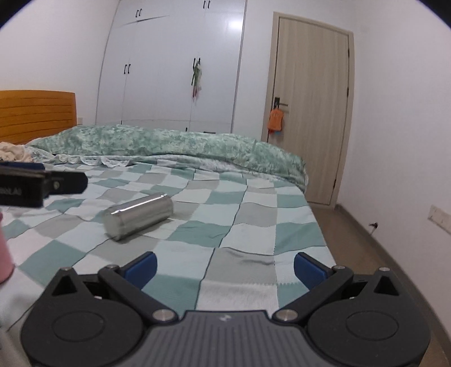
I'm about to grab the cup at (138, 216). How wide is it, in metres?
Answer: 0.060 m
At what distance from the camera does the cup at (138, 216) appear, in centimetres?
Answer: 37.1 cm
